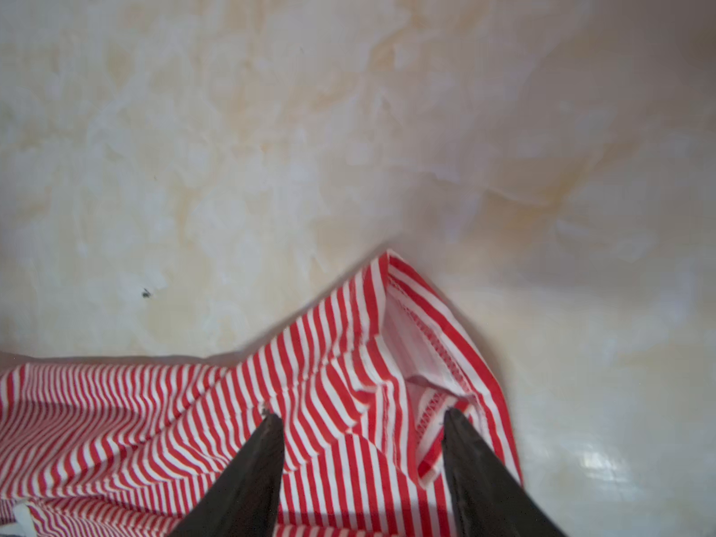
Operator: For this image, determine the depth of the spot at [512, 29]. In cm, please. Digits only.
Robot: 12.0
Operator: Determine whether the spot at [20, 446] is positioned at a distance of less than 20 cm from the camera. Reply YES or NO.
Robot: NO
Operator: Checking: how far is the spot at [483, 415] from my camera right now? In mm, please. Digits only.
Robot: 140
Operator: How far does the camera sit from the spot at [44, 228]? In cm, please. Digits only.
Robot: 26.2
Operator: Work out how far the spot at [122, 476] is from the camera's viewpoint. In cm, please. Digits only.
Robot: 23.3
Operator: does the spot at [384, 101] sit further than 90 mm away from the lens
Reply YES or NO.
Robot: YES
